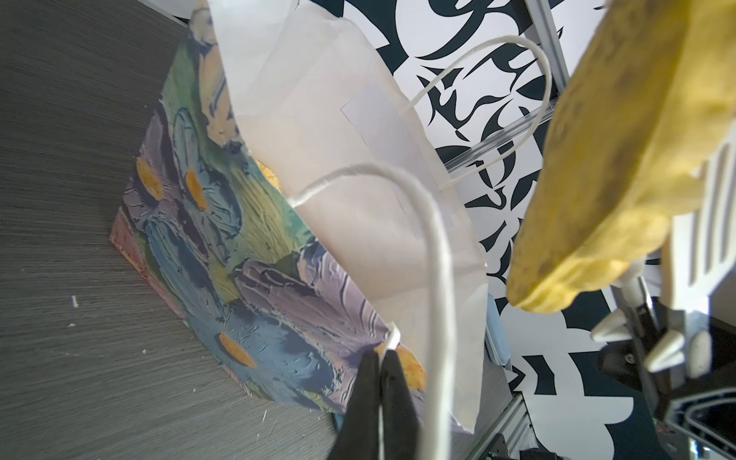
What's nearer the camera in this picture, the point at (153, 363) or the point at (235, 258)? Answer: The point at (235, 258).
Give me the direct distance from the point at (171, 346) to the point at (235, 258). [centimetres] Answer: ~19.8 cm.
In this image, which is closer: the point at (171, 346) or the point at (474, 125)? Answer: The point at (171, 346).
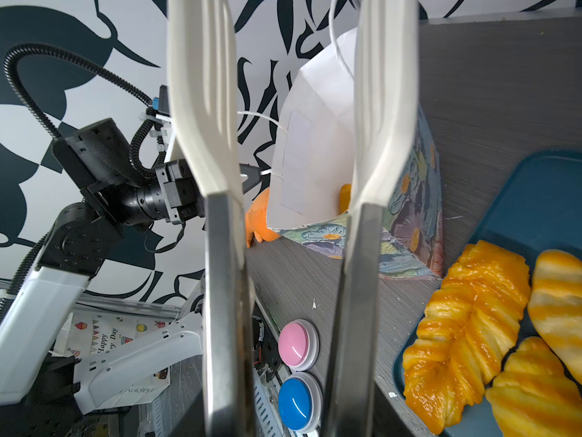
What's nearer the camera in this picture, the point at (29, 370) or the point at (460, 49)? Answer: The point at (29, 370).
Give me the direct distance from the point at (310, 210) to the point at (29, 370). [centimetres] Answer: ~40.3 cm.
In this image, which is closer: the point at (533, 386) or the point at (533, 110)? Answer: The point at (533, 386).
